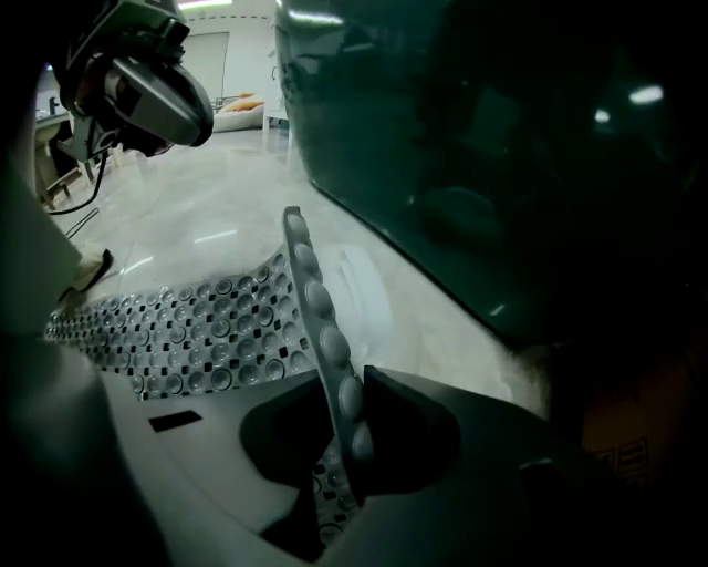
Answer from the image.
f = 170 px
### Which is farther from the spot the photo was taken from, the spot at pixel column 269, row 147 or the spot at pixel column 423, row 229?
the spot at pixel column 269, row 147

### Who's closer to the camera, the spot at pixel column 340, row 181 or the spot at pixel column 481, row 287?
the spot at pixel column 481, row 287

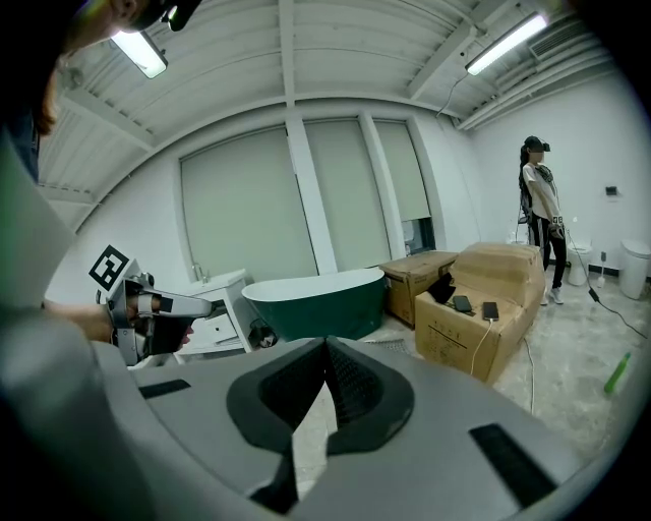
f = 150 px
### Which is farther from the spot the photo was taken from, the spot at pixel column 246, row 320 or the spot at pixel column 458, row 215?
the spot at pixel column 458, row 215

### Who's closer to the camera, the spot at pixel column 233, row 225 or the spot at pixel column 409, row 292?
the spot at pixel column 409, row 292

